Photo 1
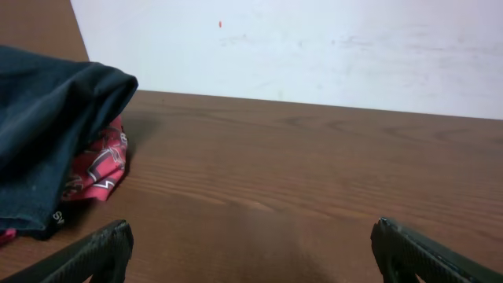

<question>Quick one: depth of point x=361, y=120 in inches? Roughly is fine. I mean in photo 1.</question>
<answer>21 inches</answer>
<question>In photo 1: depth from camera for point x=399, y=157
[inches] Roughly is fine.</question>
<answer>17 inches</answer>
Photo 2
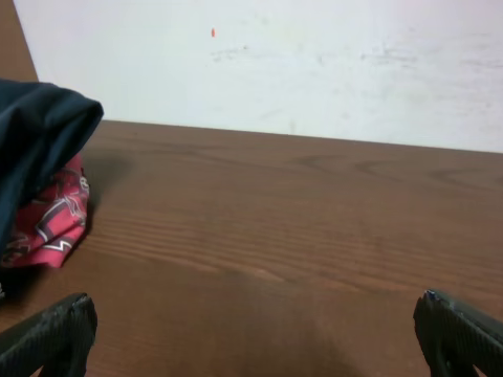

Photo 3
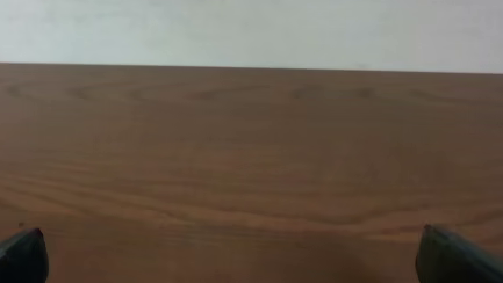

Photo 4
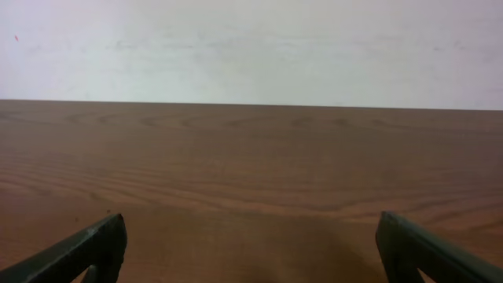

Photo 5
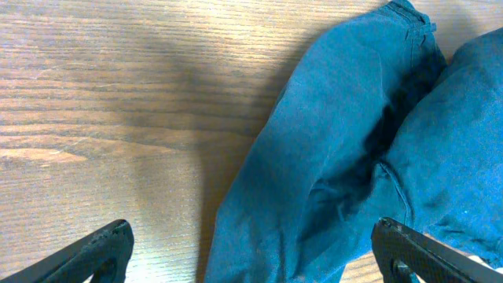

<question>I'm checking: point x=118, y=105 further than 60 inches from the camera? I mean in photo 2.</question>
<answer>no</answer>
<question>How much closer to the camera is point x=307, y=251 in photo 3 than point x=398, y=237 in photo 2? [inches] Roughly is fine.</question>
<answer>3 inches</answer>
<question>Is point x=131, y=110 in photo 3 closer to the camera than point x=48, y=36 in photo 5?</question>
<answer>no</answer>
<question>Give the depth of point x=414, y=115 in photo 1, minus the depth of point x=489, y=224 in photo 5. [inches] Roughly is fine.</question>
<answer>13 inches</answer>
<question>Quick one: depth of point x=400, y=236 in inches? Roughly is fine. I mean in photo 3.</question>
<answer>13 inches</answer>
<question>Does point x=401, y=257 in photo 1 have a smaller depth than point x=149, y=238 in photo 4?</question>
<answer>yes</answer>
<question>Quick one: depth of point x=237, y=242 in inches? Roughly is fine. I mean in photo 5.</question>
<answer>6 inches</answer>
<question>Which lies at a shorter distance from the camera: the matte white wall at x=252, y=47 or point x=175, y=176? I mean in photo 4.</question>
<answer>point x=175, y=176</answer>
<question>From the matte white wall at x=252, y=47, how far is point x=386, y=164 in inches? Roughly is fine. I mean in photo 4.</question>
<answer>14 inches</answer>
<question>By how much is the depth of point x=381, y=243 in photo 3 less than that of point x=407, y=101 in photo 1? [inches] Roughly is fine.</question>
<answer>10 inches</answer>
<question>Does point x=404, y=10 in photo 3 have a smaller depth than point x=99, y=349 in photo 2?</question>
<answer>no</answer>
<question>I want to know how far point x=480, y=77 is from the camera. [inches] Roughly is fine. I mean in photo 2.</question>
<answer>20 inches</answer>
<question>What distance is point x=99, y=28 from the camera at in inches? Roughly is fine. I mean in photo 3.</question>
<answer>24 inches</answer>
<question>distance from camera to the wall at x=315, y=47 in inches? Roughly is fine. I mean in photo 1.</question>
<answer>21 inches</answer>
